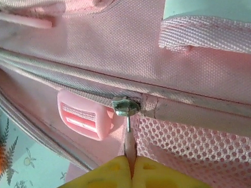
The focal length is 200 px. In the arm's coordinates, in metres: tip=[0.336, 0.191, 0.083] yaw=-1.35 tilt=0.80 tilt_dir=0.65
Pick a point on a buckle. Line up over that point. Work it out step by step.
Buckle: pixel (80, 118)
Going straight down, the gripper lands at: (166, 159)
Gap right in the image ≈ -0.030 m
Gap up in the image ≈ 0.024 m
Image right, in the arm's axes = (cos(yaw), sin(yaw)) = (cos(-1.35), sin(-1.35)) = (0.219, -0.976)
Image up, in the arm's axes = (-sin(yaw), cos(yaw)) = (0.976, 0.219)
Move = gap right * image right + gap up * image up = -0.030 * (0.219, -0.976) + 0.024 * (0.976, 0.219) = (0.017, 0.035) m
Target = tip + move = (0.336, 0.191) + (0.017, 0.035) = (0.353, 0.226) m
Distance to move = sqrt(0.017^2 + 0.035^2) = 0.039 m
Lined up already (within 0.02 m)? 0.039 >= 0.02, so no
